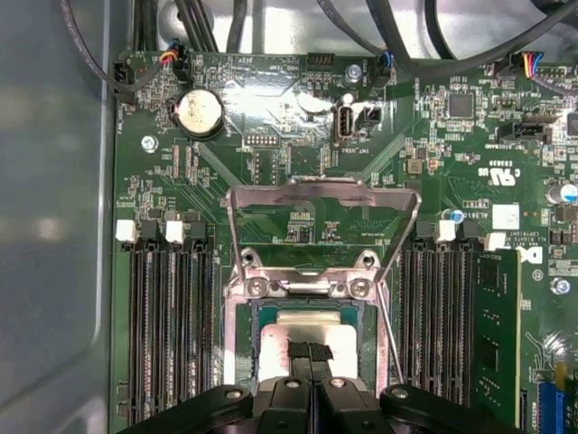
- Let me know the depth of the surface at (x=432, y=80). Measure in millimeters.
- 172 mm
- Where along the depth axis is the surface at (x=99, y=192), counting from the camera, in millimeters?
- 159 mm
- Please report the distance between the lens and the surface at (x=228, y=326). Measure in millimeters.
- 166 mm
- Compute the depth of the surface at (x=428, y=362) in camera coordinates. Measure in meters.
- 0.168 m
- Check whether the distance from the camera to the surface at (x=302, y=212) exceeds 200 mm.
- No
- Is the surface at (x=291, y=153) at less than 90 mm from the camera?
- No
